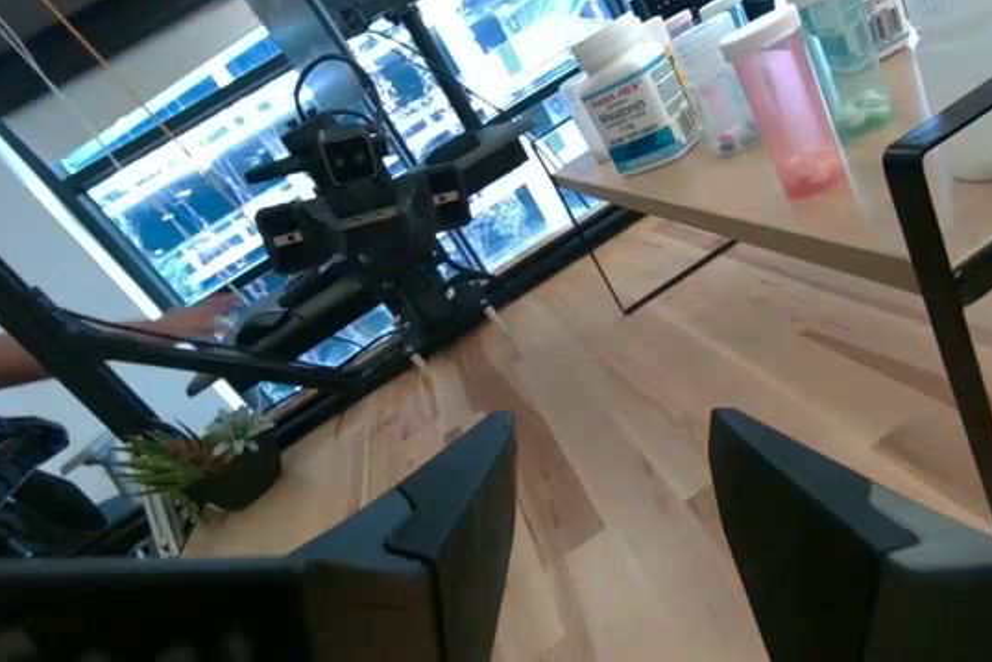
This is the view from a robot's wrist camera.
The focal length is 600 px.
Q: Wrist camera view: which way, up or down, to aim the gripper at the white cap at pixel x=773, y=24? Return JSON.
A: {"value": "up"}
Q: Relative to the TCP, is the white cap at pixel x=773, y=24 off to the right? Return JSON.
A: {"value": true}
Q: Based on the hand-eye camera, up or down to aim at the white bottle at pixel x=979, y=32? Return JSON.
A: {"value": "up"}
Q: Does the white bottle at pixel x=979, y=32 lie on the left-hand or right-hand side of the gripper? Return JSON.
A: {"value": "right"}
Q: Along the tool's pointing axis, how far past the tip is the white cap at pixel x=773, y=24? I need it in millimeters. Return JSON.
A: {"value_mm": 116}
